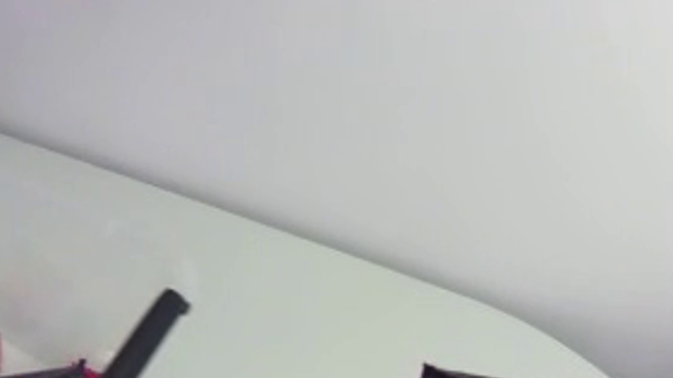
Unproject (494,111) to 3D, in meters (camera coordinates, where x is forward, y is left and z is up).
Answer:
(0.561, -0.169, 0.084)

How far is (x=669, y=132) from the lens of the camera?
52.7 centimetres

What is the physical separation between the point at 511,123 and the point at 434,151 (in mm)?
92

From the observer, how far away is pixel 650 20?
0.474 metres

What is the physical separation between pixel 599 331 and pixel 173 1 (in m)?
0.684

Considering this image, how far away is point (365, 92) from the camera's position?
0.577 metres

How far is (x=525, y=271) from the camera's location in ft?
2.140

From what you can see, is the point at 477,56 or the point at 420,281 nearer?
the point at 477,56

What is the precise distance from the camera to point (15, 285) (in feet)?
1.289

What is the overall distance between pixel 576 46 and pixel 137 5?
0.471 metres

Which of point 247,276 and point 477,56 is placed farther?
point 247,276

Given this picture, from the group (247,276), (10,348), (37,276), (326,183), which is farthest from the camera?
(326,183)

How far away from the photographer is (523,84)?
54.0cm

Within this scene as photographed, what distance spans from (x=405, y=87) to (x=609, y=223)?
0.294 meters

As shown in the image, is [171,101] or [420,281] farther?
[420,281]

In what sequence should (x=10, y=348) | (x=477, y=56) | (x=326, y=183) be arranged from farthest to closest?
1. (x=326, y=183)
2. (x=477, y=56)
3. (x=10, y=348)

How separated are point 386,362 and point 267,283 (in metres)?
0.157

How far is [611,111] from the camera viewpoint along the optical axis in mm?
532

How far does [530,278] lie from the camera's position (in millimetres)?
658

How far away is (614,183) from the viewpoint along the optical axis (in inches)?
22.48

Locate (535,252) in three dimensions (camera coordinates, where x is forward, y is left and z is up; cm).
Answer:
(63.6, -24.6, -7.3)

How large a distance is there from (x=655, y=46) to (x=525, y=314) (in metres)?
0.382

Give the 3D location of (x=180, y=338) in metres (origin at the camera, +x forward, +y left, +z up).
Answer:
(0.492, 0.148, -0.143)
